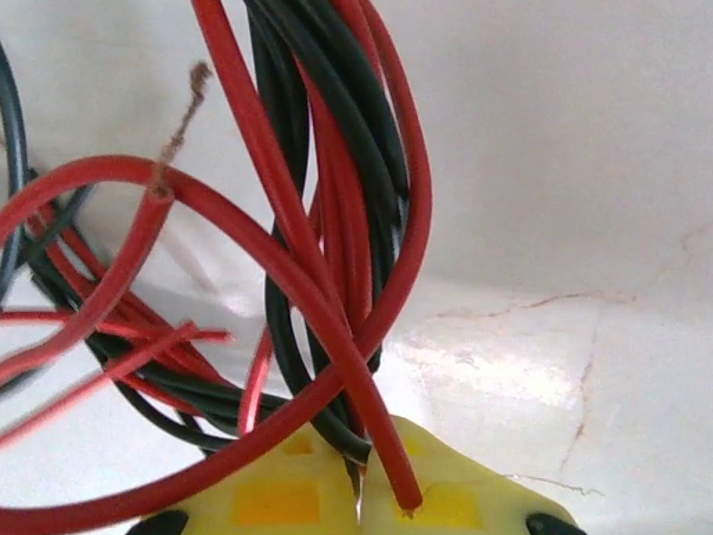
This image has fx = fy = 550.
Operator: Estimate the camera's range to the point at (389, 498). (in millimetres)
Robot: 68 millimetres
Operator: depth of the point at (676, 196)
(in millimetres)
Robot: 111 millimetres
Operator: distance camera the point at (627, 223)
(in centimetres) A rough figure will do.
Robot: 11 centimetres
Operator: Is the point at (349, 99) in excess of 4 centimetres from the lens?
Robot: yes
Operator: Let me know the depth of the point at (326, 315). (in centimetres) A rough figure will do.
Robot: 7 centimetres
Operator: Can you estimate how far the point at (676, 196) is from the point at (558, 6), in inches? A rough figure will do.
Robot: 2 inches
